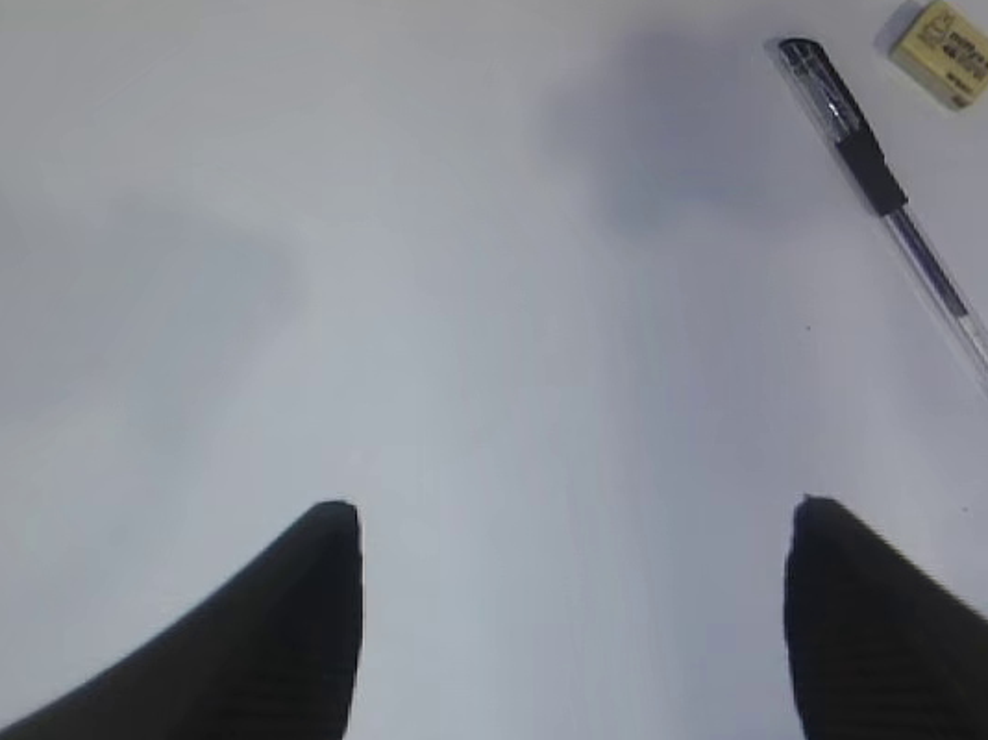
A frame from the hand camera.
Gripper-view vertical move to the small yellow eraser - up
Gripper-view vertical move to the pen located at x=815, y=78 - up
gripper advance needed to reach the small yellow eraser - 0.219 m
the pen L/R of the jaws - right
fingertip plane to the pen - 0.217 m
